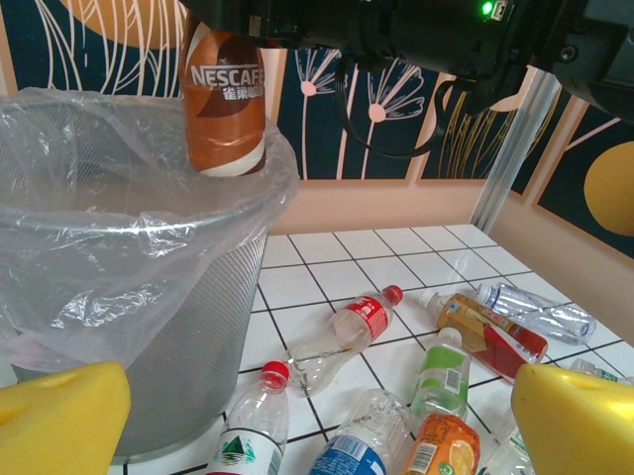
How much farther into the scene does the spot at x=322, y=115 lie than the bin at x=149, y=230?

The distance from the camera to the spot at x=322, y=115 exceeds that to the bin at x=149, y=230 by 0.465 m.

distance camera the spot at x=552, y=94

Along the camera's viewing axis, the spot at x=552, y=94 is 0.828 m out.

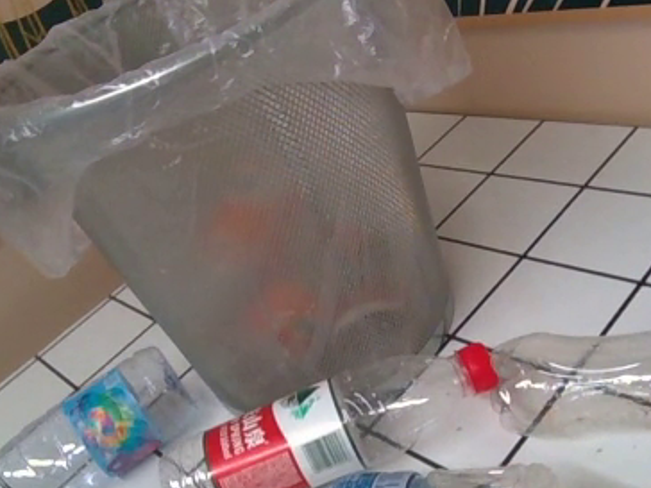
How much farther into the scene does the spot at x=15, y=394 lie than the long red-capped bottle at x=650, y=374?

The distance from the camera to the spot at x=15, y=394 exceeds that to the long red-capped bottle at x=650, y=374 by 0.309 m.

distance camera the spot at x=480, y=390

Along the camera's viewing axis, the spot at x=480, y=390 is 0.443 m out.

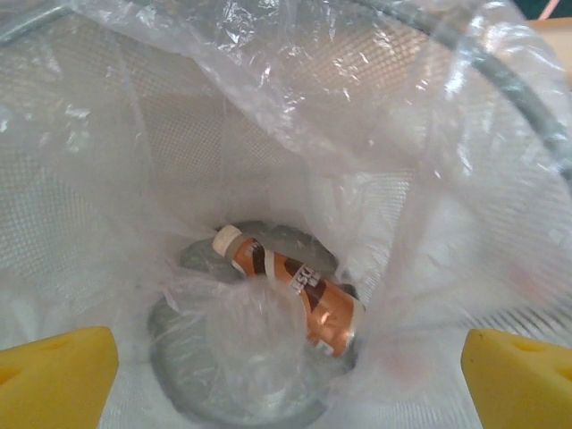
distance camera the spot at x=343, y=89

Along the camera's viewing axis, the spot at x=343, y=89 is 0.174 m out.

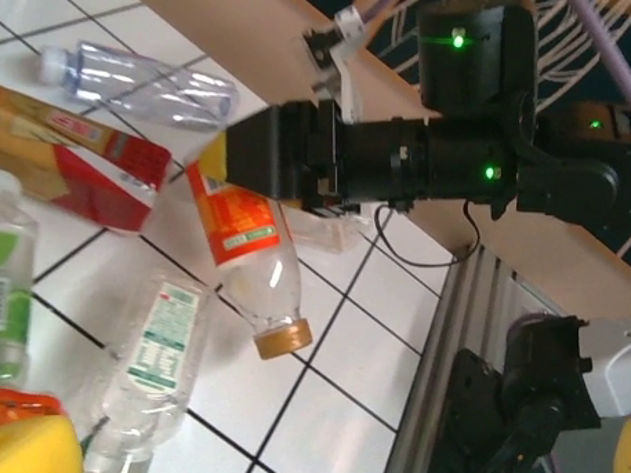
distance camera the orange-labelled bottle at x=246, y=243

Along the camera's viewing axis, the orange-labelled bottle at x=246, y=243 is 0.363 m out.

